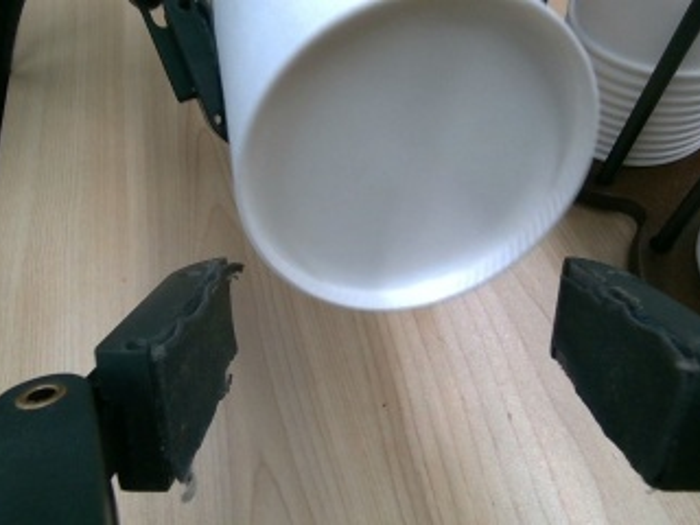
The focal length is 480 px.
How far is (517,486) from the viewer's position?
0.542 feet

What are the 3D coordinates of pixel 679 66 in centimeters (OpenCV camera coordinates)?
(11.7, -7.0, 16.6)

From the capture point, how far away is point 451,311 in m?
0.20

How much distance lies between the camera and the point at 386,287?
110mm

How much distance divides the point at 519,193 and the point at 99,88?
11.82 inches

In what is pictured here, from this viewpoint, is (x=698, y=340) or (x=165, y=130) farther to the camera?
(x=165, y=130)

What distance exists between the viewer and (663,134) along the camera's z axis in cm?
19.3

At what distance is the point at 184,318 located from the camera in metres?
0.08

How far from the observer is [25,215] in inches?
10.21

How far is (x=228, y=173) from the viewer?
256mm

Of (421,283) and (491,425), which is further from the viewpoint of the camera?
(491,425)

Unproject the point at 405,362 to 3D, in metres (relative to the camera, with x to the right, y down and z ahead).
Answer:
(0.023, 0.040, 0.192)

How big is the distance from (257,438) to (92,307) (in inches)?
4.13

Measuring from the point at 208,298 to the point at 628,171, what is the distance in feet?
0.66

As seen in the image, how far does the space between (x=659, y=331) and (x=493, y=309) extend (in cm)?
12.9

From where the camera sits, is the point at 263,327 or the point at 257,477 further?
the point at 263,327

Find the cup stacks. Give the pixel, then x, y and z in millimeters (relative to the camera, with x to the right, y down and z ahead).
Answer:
(681, 75), at (118, -67, 167)

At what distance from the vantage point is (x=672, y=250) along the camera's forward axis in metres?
0.19
